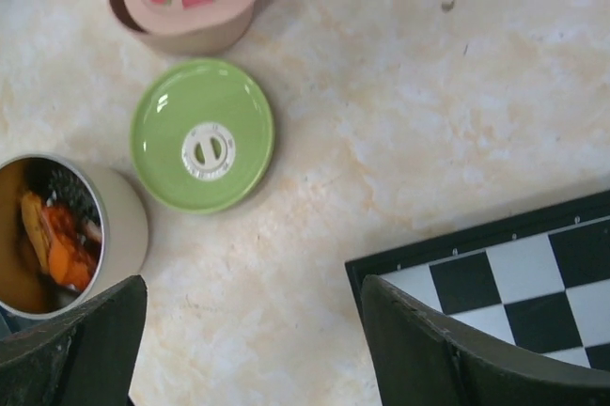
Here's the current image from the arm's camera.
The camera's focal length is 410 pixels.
1. Is the left half of the image free of the green round lid?
No.
2. Would you need to subtract from the green round lid's x-coordinate to reach the centre's x?
No.
